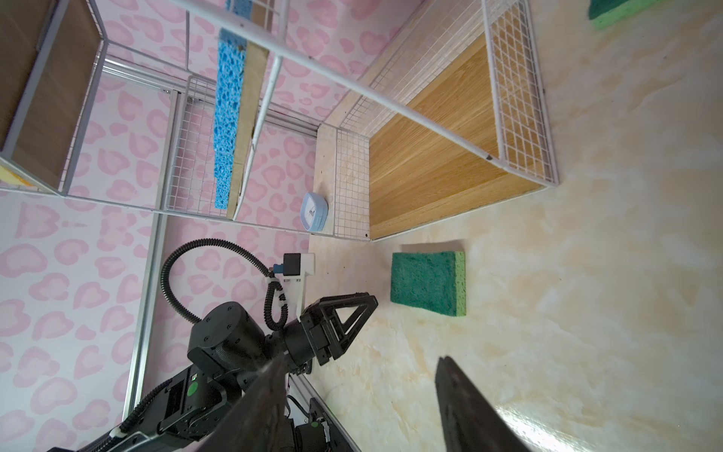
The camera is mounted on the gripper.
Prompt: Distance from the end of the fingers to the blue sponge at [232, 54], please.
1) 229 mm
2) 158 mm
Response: 2) 158 mm

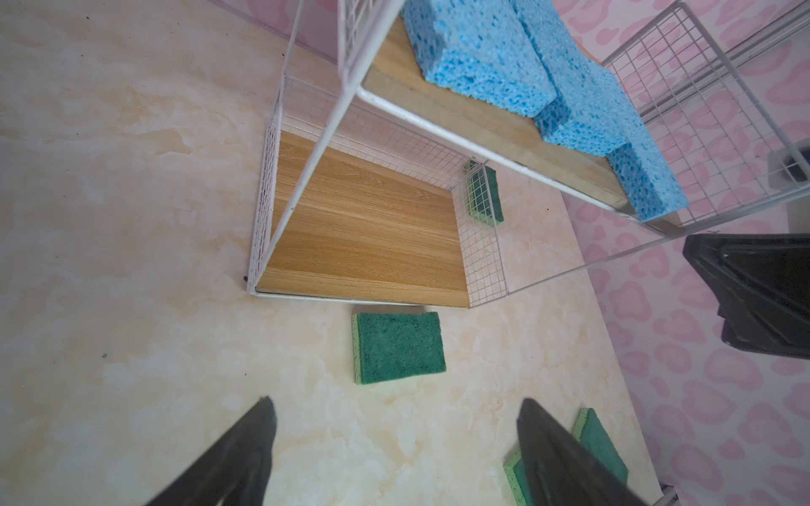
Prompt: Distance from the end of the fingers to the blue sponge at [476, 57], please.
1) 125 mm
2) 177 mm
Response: 1) 125 mm

